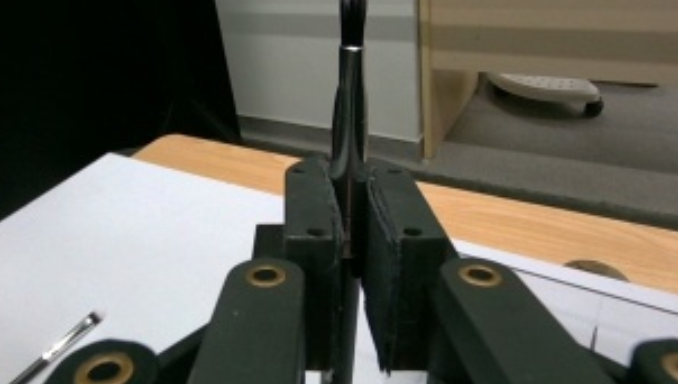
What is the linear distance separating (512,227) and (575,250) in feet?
0.167

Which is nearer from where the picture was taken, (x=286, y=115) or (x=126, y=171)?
(x=126, y=171)

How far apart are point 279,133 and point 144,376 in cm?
181.3

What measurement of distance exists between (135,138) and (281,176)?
1.228 m

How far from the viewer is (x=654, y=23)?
1154 millimetres

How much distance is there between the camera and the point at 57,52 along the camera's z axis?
4.258ft

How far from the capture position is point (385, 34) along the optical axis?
1454 millimetres

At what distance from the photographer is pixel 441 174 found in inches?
61.02

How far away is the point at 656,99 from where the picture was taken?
1787 millimetres

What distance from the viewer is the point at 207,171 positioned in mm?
578

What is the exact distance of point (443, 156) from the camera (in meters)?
1.630

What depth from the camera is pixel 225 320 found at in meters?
0.062

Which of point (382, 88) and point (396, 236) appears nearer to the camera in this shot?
point (396, 236)

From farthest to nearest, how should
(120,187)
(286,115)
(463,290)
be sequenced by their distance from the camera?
(286,115) > (120,187) > (463,290)

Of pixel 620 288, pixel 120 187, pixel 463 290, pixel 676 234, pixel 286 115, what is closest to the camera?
pixel 463 290

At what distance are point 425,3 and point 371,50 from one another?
0.219m

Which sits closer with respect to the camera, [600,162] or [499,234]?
[499,234]

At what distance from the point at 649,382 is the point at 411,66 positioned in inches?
58.31

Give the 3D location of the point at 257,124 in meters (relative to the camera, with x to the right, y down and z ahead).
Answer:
(-0.320, -0.262, 1.865)

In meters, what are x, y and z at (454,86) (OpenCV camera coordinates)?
(0.401, -0.371, 1.727)

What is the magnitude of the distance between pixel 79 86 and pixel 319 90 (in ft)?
2.507

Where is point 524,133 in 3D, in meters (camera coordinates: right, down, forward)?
(0.622, -0.199, 1.695)

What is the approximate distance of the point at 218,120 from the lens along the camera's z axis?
63.98 inches
